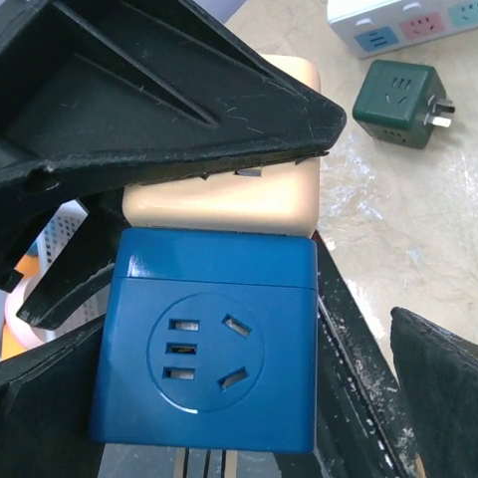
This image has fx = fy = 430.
**Moving from the white adapter @ (379, 25) to the beige adapter @ (262, 199), does the horizontal pixel coordinate increase?**
no

**For a person facing the camera, which one is on their left, the white adapter @ (379, 25) or the blue cube socket?**
the white adapter

**A shout from the camera bounces off each object. Which of the beige adapter @ (262, 199) or the white adapter @ (379, 25) sends its echo back slower?**
the white adapter

